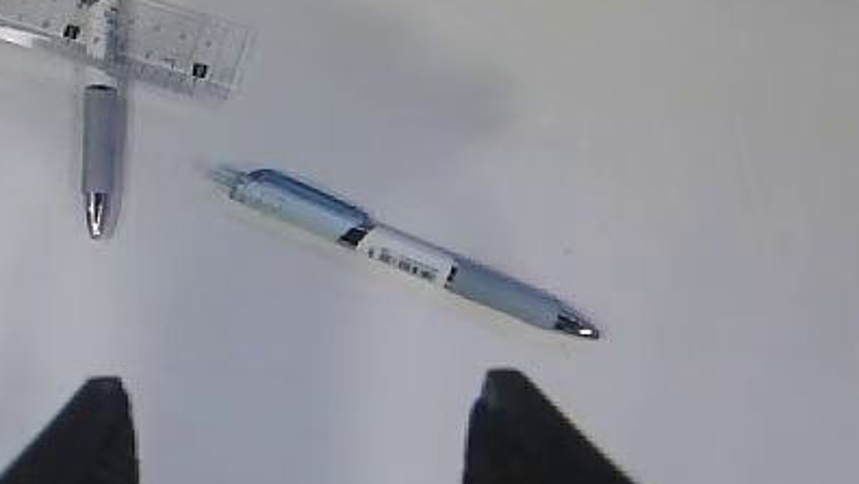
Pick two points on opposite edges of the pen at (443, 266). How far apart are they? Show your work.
True span: about 14.7 cm
Endpoints: (217, 169), (600, 333)
Apparent span = sqrt((600 - 217)^2 + (333 - 169)^2) = 417 px
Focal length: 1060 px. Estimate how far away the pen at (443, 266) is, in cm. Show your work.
Distance from the camera = focal length * true span / apparent span = 1060 * 14.7 / 417 = 37.4 cm
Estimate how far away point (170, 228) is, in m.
0.39
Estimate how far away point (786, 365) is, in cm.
37.1
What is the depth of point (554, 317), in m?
0.37
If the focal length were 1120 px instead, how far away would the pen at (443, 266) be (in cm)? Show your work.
Distance from the camera = focal length * true span / apparent span = 1120 * 14.7 / 417 = 39.5 cm
